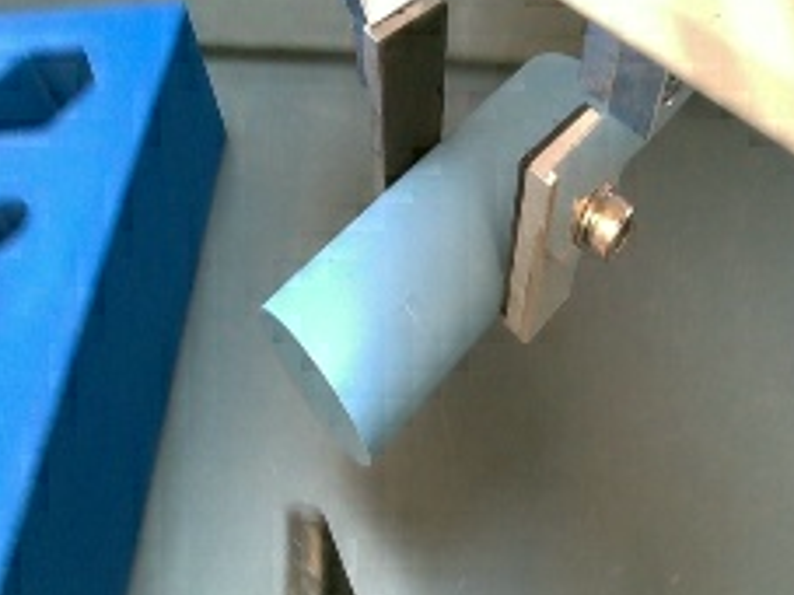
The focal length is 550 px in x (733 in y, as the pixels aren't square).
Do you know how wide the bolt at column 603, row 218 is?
Looks like 1.2 centimetres.

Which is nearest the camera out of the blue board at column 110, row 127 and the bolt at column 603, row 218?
The bolt is the nearer one.

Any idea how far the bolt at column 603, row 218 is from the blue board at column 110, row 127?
16.7 centimetres

